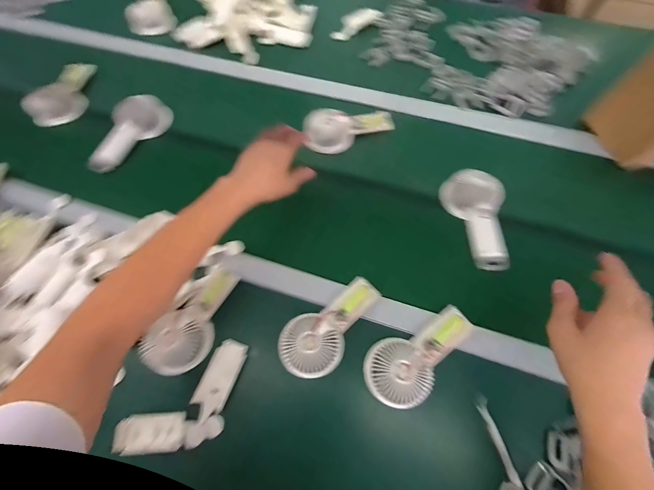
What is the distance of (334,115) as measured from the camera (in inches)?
22.57

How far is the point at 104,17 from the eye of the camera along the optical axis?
947 millimetres

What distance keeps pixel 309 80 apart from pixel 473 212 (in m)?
0.445

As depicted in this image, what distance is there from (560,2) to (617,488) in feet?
6.817

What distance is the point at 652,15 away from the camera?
1283 mm

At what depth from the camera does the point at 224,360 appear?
1.424ft

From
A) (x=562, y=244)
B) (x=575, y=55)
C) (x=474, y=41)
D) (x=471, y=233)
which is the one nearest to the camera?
(x=471, y=233)

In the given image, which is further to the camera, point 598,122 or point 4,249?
point 598,122

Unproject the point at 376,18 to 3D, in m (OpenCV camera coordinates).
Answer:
(0.124, -0.566, 0.736)

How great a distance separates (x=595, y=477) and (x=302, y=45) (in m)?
0.882

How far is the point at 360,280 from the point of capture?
455 millimetres

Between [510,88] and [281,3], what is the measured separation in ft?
2.016

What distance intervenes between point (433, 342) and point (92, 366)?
40.6 cm

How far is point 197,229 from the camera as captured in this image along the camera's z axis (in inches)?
14.51

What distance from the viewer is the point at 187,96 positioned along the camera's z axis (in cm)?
78.2

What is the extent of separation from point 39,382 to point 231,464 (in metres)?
0.362

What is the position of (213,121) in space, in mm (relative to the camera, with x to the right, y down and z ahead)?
(-336, -363, 868)

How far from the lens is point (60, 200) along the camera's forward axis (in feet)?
1.843

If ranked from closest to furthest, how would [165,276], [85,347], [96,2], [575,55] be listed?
[85,347] < [165,276] < [575,55] < [96,2]

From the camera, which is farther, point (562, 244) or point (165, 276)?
point (562, 244)

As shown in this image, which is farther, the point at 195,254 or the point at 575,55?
the point at 575,55

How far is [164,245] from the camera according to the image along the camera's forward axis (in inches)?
13.54

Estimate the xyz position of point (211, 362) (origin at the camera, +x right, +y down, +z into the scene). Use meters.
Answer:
(-0.166, 0.170, 0.425)
